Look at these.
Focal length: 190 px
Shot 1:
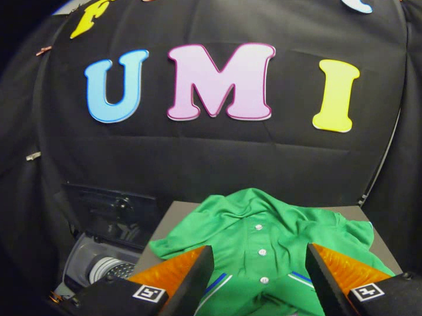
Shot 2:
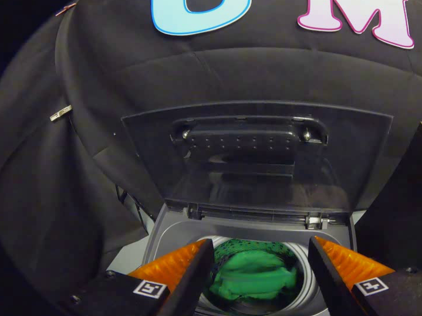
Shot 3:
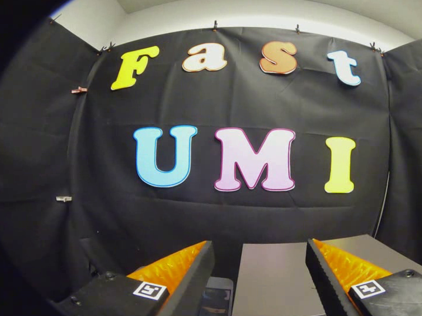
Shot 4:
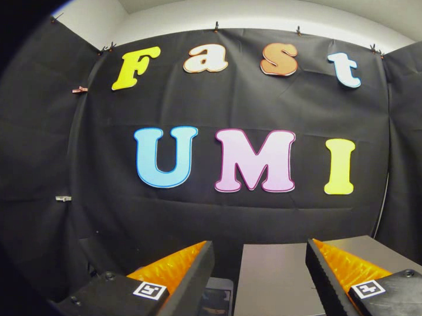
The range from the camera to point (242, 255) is 16.0 in.
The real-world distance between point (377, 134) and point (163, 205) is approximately 44.3 in.
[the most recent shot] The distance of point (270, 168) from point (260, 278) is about 22.7 in.
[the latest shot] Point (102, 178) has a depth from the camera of 37.1 in.
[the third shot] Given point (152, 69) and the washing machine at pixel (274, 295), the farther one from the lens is point (152, 69).
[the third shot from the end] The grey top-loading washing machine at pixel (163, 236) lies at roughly 12.1 in from the camera.
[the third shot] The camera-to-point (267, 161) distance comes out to 31.6 in.
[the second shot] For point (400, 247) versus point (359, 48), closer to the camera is point (400, 247).
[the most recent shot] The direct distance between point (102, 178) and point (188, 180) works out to 20.3 in.
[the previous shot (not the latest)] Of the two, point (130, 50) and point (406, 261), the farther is point (130, 50).
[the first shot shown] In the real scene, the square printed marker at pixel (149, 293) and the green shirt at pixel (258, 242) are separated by 7.7 in, point to point.
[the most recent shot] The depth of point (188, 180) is 33.8 in.
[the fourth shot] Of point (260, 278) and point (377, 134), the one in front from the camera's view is point (260, 278).
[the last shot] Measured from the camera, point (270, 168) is 31.5 in away.
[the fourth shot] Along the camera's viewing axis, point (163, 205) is 33.9 in out.
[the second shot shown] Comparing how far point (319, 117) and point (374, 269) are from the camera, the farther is point (319, 117).
